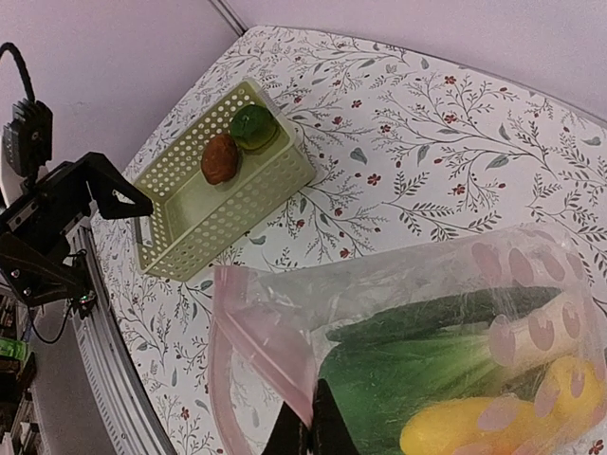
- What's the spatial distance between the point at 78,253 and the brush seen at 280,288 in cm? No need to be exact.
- No brush in view
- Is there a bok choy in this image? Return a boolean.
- True
